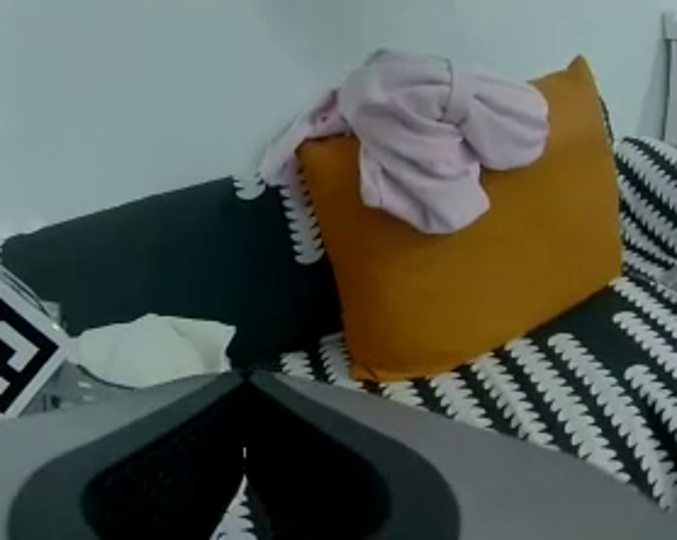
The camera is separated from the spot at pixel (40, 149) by 43.0 cm.
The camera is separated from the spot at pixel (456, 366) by 54.1 cm.
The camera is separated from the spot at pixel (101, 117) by 44.4 cm.
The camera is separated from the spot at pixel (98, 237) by 49.0 cm.
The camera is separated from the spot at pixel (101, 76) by 41.3 cm.
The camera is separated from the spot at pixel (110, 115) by 44.8 cm.
